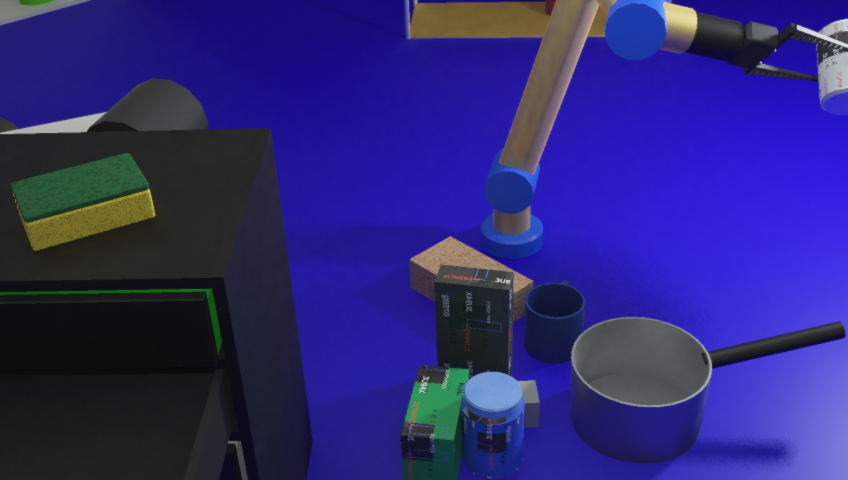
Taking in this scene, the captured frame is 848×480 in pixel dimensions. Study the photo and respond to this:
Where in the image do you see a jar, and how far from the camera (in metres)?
[492, 425], 1.164 metres

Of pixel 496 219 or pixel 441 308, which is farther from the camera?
pixel 496 219

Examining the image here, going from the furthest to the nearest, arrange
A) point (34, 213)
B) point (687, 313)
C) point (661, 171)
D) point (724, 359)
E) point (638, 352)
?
1. point (661, 171)
2. point (687, 313)
3. point (638, 352)
4. point (724, 359)
5. point (34, 213)

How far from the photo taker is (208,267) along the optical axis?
0.836 metres

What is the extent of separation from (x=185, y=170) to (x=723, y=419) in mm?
747

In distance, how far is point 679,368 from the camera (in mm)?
1318

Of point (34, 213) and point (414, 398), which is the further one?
point (414, 398)

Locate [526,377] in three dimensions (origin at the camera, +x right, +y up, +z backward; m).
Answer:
(0.138, -0.186, -1.368)

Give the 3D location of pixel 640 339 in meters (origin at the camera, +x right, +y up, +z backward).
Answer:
(0.284, -0.131, -1.330)

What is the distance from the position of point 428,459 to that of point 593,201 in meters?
0.699

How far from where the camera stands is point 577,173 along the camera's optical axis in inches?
71.67

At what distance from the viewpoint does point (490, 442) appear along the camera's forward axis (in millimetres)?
1179

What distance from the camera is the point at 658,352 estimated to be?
1.331 m

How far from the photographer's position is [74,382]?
3.211 ft

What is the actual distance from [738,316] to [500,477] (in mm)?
473

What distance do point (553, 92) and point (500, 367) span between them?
1.349 ft

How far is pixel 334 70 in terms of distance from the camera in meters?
2.236

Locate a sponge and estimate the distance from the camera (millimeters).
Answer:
(82, 201), 863 millimeters

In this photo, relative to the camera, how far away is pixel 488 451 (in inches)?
46.75
